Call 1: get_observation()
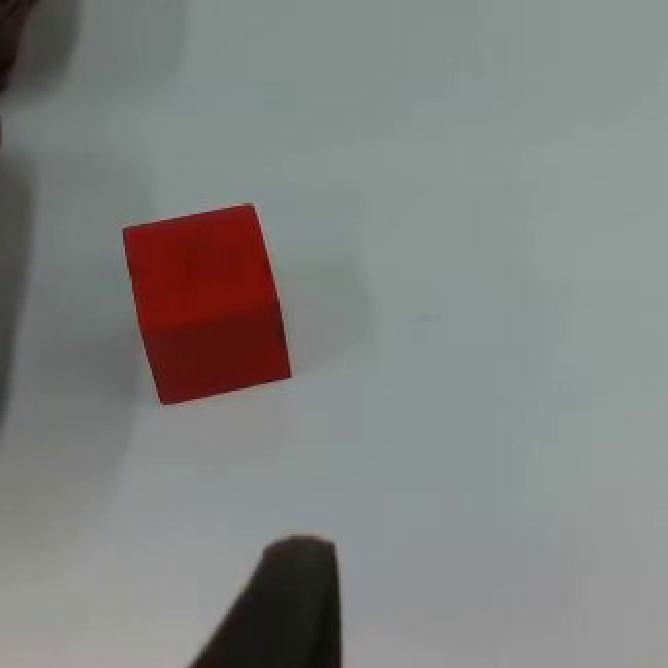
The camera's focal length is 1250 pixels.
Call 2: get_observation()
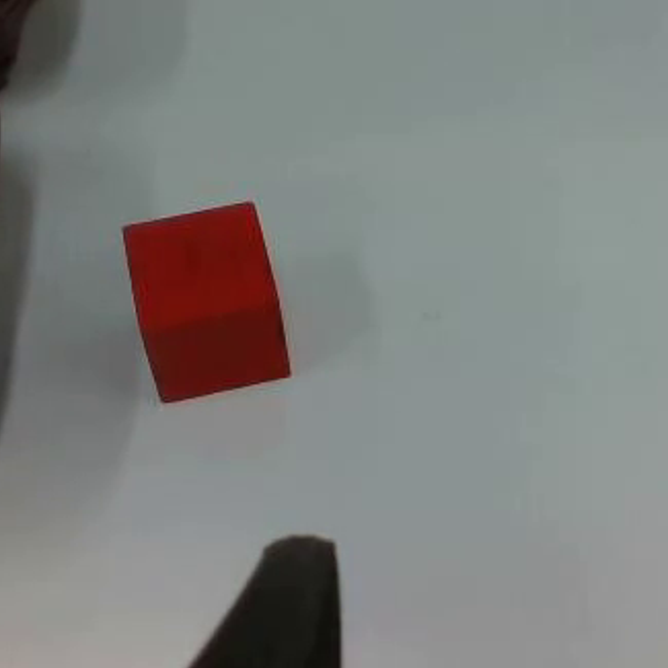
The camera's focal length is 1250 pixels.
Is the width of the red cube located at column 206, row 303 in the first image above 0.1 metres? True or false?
False
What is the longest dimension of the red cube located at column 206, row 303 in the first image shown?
The span of the red cube located at column 206, row 303 in the first image shown along its longest direction is 0.068 metres.
